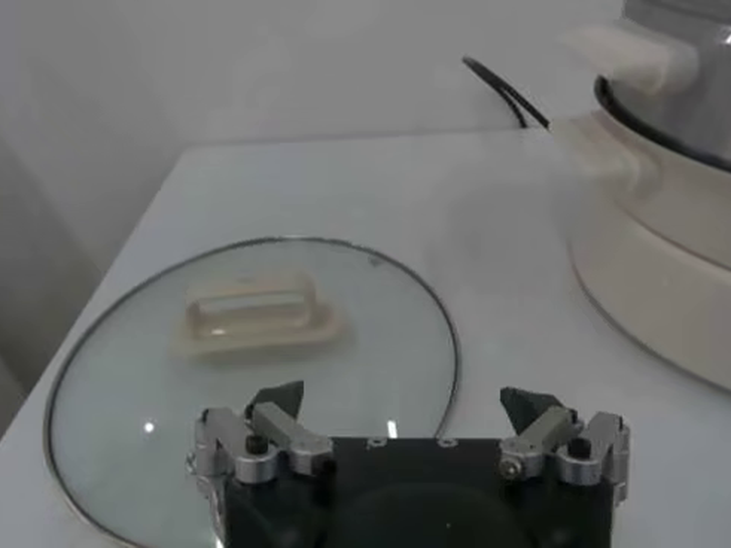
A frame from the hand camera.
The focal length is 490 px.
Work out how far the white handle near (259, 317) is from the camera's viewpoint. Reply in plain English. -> As far as I can tell, the white handle near (259, 317) is 33.4 cm from the camera.
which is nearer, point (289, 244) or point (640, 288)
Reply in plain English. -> Checking point (289, 244) against point (640, 288), the one with less depth is point (640, 288).
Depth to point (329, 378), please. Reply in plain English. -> The camera is separated from point (329, 378) by 33.8 cm.
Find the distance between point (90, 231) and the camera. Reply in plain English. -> Relative to the camera, point (90, 231) sits at a depth of 72.2 cm.
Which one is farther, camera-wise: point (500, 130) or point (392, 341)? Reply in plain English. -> Comparing point (500, 130) with point (392, 341), the object at greater depth is point (500, 130).
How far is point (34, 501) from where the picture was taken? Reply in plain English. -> The z-distance from the camera to point (34, 501) is 28.4 cm.
